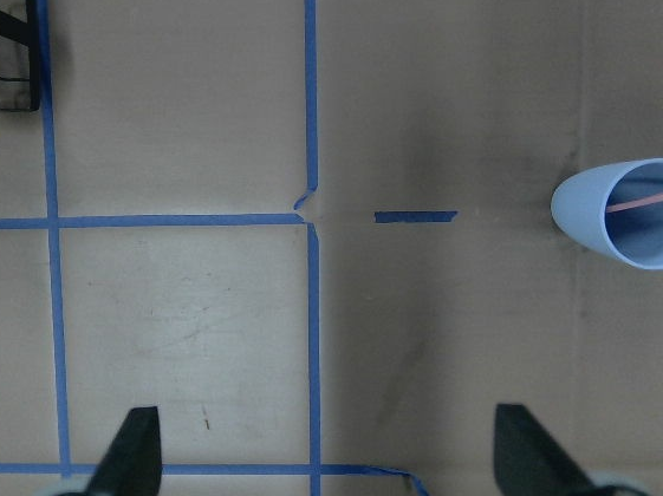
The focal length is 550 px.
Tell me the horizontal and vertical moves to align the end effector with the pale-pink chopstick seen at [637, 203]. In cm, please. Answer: right 27.4, then up 3.6
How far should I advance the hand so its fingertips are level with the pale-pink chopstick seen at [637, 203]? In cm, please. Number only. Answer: 29.0
